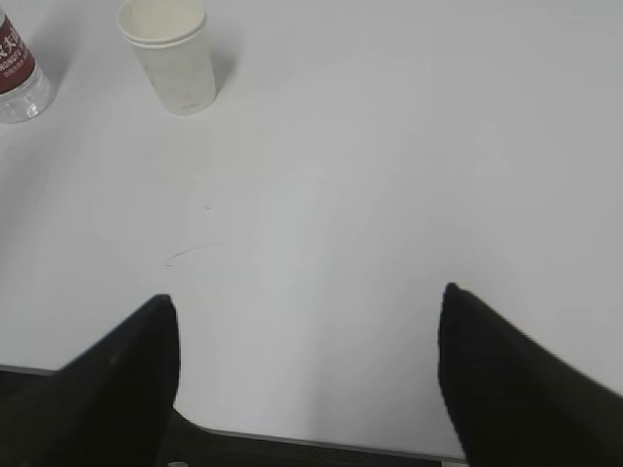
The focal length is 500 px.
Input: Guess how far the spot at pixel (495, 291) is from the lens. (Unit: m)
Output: around 0.35 metres
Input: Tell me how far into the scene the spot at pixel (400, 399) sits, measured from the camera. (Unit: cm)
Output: around 32 centimetres
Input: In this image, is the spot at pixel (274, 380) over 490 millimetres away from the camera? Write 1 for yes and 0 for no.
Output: 0
